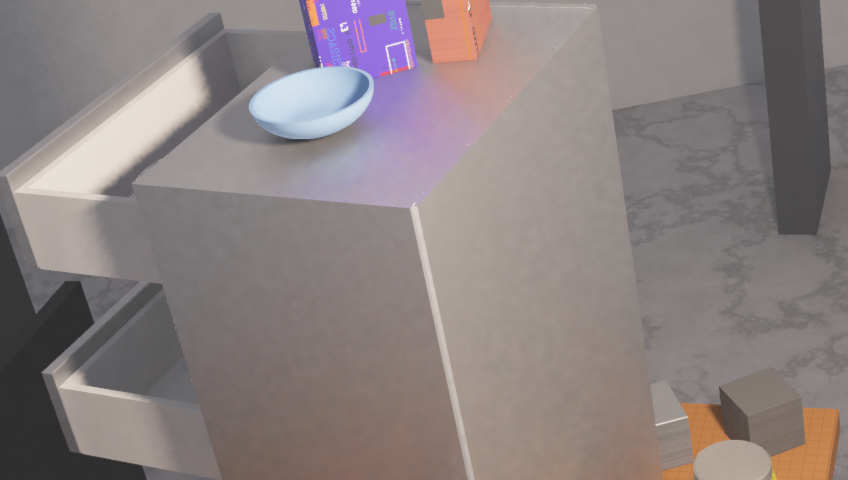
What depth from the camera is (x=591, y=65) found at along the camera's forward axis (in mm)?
1354

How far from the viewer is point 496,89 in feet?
4.10

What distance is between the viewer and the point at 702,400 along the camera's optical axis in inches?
115.45

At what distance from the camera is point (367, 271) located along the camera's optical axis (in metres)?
1.16

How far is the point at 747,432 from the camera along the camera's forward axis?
5.190 ft

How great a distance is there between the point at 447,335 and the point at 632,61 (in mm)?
2862

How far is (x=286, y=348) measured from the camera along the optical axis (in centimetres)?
124.0

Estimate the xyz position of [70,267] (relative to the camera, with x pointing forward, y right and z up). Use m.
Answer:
(1.328, -0.286, -0.022)

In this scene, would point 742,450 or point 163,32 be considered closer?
point 742,450

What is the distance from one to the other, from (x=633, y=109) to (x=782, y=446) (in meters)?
2.45

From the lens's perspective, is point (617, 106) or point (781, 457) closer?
point (781, 457)

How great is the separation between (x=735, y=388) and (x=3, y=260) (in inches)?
62.55

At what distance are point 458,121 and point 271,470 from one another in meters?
0.33

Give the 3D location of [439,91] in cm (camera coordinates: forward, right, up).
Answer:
(126.6, 1.2, 11.5)

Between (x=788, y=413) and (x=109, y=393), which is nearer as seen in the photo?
(x=109, y=393)

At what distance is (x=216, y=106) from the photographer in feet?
5.01

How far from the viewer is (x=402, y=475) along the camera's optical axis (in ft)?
4.12
